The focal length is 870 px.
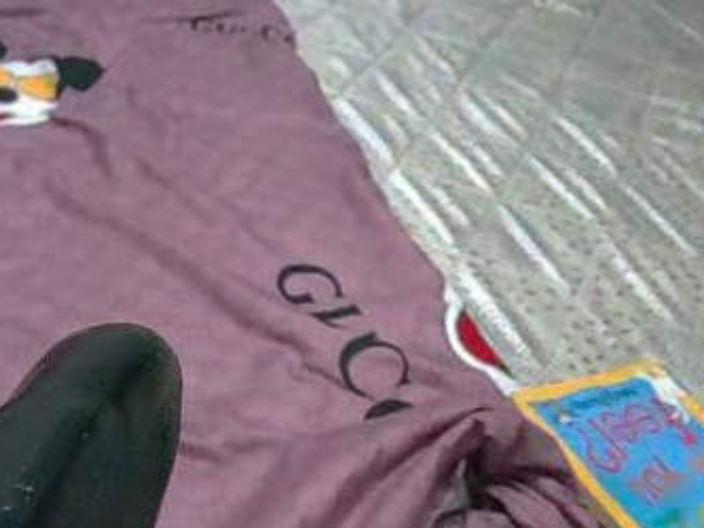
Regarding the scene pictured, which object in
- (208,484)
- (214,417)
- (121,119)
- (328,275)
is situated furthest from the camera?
(121,119)

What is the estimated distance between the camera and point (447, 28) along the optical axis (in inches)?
40.17

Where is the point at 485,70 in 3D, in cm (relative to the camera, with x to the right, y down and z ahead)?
(14.6, -21.0, 94.8)

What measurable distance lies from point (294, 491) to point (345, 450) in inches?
1.30

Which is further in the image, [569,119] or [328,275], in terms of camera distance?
[569,119]

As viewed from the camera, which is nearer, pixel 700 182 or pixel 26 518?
pixel 26 518

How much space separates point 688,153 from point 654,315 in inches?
11.22

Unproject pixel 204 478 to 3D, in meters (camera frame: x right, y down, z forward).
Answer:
(-0.077, 0.112, 0.444)

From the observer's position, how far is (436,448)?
16.18 inches

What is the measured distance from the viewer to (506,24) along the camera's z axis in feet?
3.476

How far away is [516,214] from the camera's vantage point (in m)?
0.743

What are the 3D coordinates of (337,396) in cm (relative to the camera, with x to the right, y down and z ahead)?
(-0.9, 8.1, 52.0)

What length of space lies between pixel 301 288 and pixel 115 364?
0.501 metres

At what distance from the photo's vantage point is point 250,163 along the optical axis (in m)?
0.695

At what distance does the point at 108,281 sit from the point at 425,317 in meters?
0.211

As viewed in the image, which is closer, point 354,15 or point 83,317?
point 83,317

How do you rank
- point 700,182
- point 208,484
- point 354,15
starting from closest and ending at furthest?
1. point 208,484
2. point 700,182
3. point 354,15

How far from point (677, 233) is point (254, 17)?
474mm

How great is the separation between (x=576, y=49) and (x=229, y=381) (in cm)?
69.6

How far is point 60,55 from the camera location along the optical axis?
796mm

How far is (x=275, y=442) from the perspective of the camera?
0.484m

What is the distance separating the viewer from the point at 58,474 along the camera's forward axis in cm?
6.8

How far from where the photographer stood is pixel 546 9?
111.6 cm
